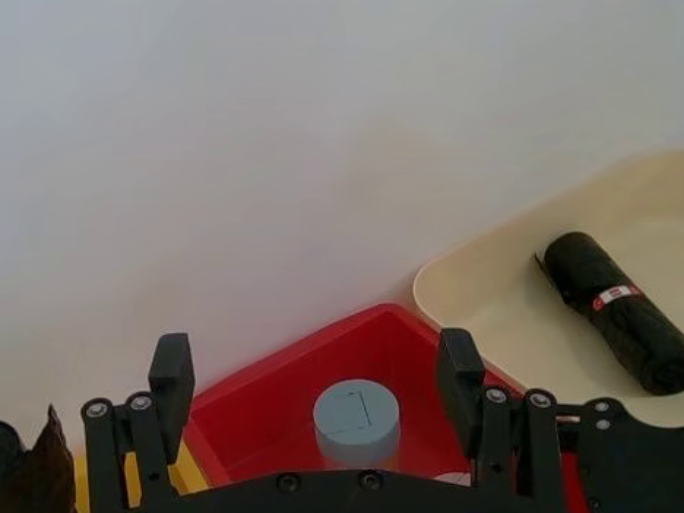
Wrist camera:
If I drew a straight line from the garbage bag at (620, 312) to the surface at (360, 263), how long would it be? Round it. Answer: Around 20 cm.
Calculate the distance from the surface at (160, 168) to the surface at (38, 494). Round it. Answer: Around 18 cm.
What distance is there between the surface at (222, 222) and the surface at (386, 317)? Round it. Answer: Around 14 cm.
Let me know whether the surface at (38, 494) is farther from the camera than 60 cm. Answer: No.
What's the distance from my viewpoint to the surface at (160, 168)? Round it. Answer: Around 32 cm.
Which is closer to the camera if you compare the surface at (428, 94) and the surface at (124, 424)? Answer: The surface at (124, 424).
